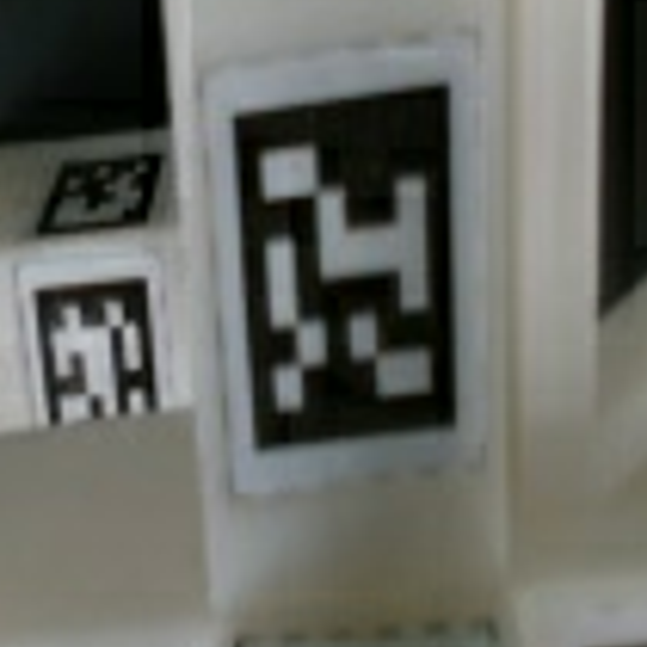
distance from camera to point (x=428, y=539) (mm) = 96
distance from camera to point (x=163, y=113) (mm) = 192
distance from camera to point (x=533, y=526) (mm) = 100
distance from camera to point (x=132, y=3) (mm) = 187
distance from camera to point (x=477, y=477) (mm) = 95
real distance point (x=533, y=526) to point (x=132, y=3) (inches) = 4.5
